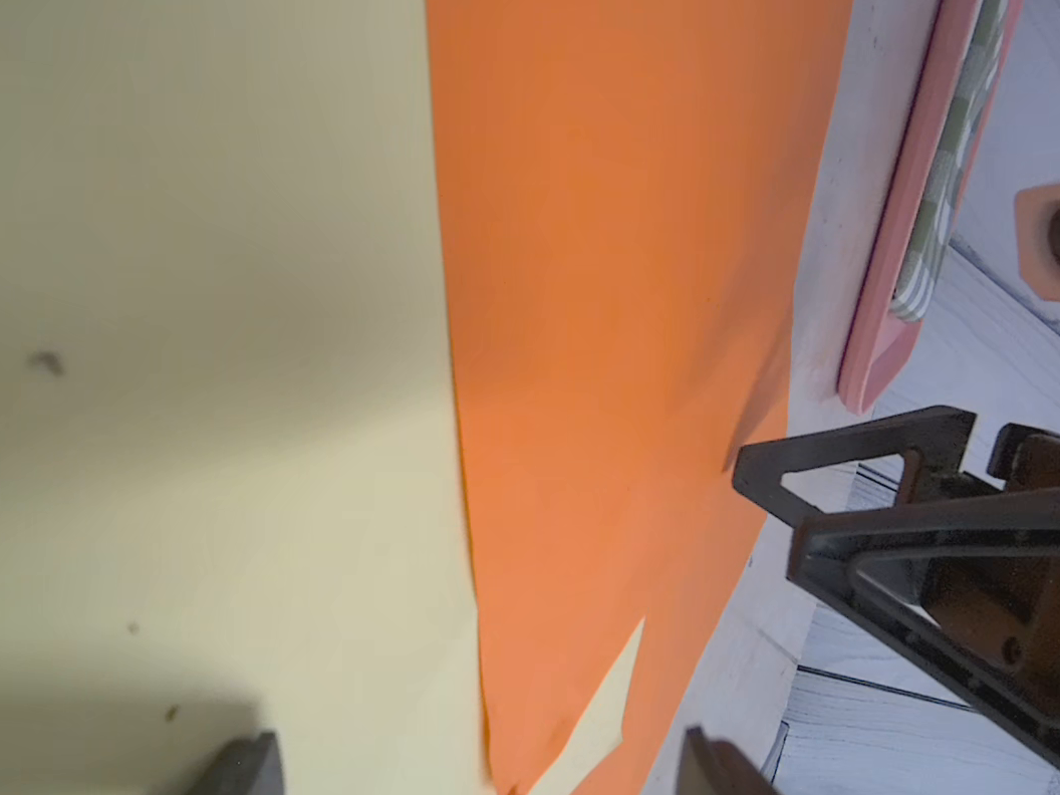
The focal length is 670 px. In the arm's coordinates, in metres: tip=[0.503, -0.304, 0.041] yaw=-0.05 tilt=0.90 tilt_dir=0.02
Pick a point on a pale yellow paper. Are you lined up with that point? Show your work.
Pale yellow paper: at (87, 13)
Going straight down, the gripper lands at: (359, 680)
Offset right in the image: about -0.023 m
Offset up in the image: about 0.088 m
Image right, in the arm's axes = (cos(yaw), sin(yaw)) = (cos(-0.05), sin(-0.05)) = (0.999, -0.050)
Image up, in the arm's axes = (-sin(yaw), cos(yaw)) = (0.050, 0.999)
Move = offset right * image right + offset up * image up = -0.023 * (0.999, -0.050) + 0.088 * (0.050, 0.999) = (-0.019, 0.089) m
New position = tip + move = (0.503, -0.304) + (-0.019, 0.089) = (0.484, -0.215) m
Distance to move = sqrt((-0.019)^2 + 0.089^2) = 0.091 m
Lined up (within 0.02 m)? 0.091 >= 0.02, so no
